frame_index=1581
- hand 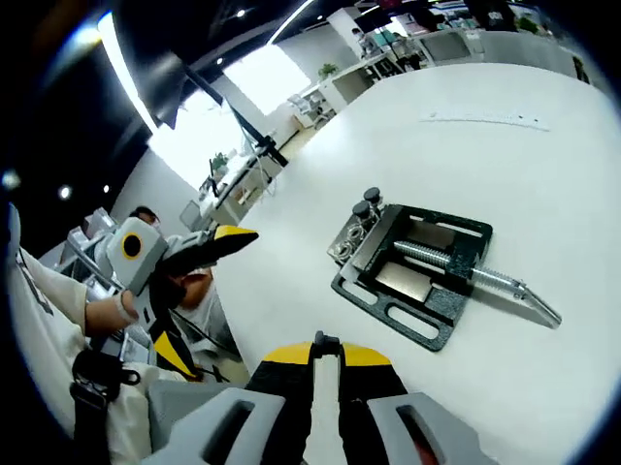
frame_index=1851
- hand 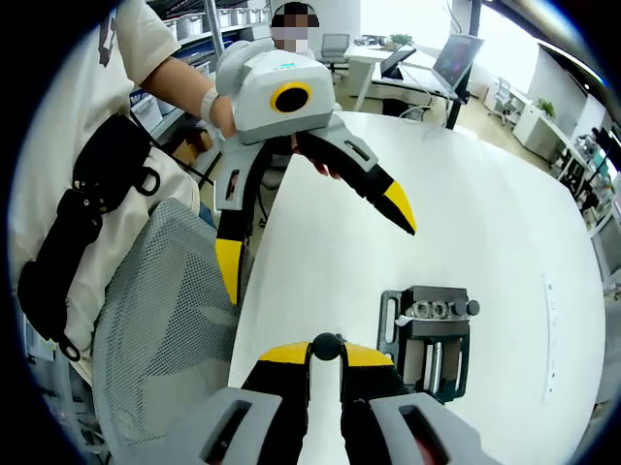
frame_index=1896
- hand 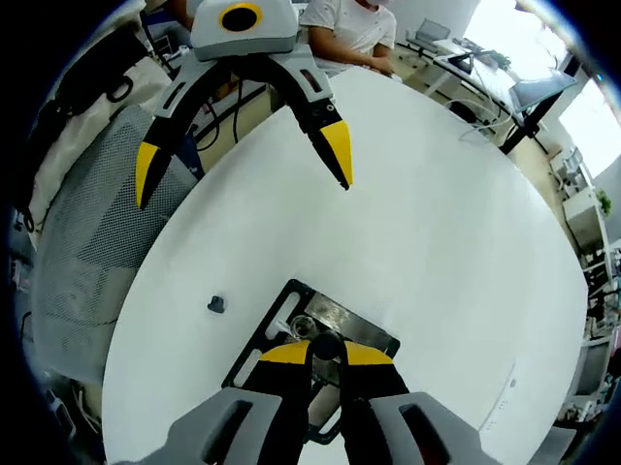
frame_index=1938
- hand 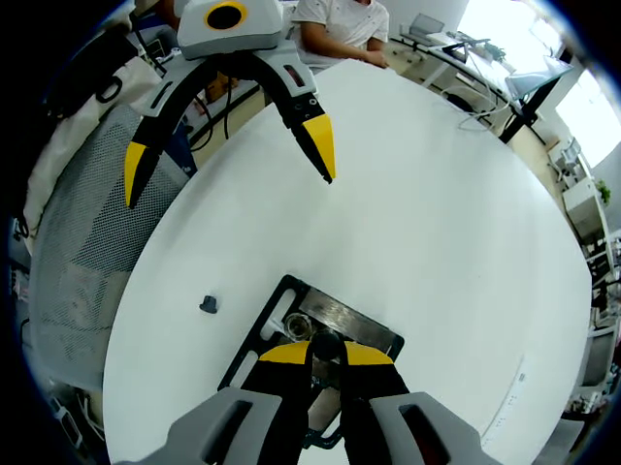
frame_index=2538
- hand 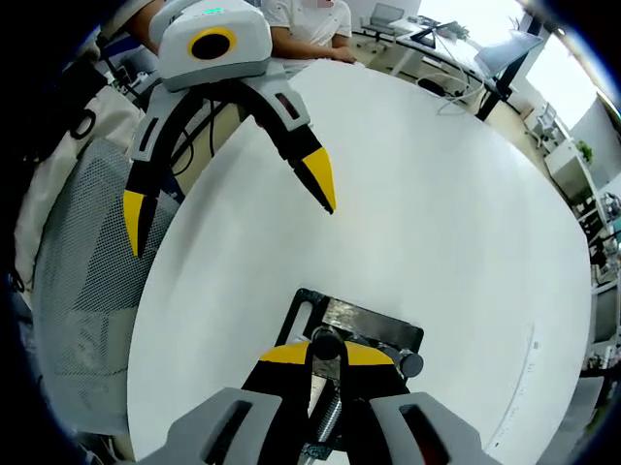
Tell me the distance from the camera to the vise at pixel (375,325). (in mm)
149 mm
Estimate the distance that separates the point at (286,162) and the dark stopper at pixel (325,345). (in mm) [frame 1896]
227 mm
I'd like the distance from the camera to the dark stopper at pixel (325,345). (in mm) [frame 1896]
118 mm
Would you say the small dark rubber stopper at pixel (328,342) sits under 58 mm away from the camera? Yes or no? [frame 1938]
no
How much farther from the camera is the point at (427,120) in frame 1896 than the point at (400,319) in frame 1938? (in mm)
124 mm
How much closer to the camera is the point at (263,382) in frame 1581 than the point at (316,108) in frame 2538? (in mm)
223 mm
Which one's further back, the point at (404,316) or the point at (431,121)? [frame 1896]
the point at (431,121)
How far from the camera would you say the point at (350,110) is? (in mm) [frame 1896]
301 mm
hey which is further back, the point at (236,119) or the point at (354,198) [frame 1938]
the point at (236,119)
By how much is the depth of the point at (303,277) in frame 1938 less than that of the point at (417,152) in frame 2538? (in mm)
63 mm
